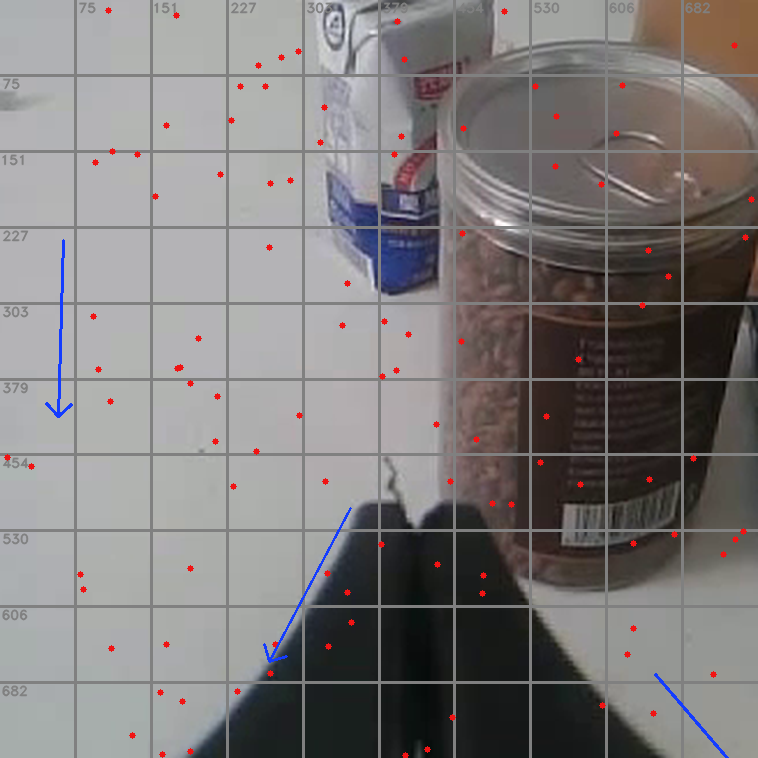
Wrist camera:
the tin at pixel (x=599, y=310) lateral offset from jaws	right by 39 mm
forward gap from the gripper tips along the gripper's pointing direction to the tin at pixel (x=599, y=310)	121 mm
